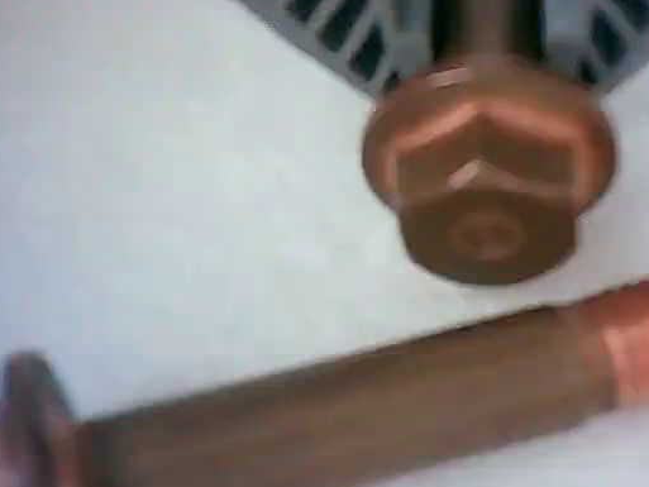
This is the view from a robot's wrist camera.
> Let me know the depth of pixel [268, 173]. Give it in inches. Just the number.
4.9
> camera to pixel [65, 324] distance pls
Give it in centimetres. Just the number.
13.5
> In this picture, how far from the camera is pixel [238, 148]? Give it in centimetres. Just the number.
12.0
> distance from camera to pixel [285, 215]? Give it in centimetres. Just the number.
12.9
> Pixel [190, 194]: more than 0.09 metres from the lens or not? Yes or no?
yes
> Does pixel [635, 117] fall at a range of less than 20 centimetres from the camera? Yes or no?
yes
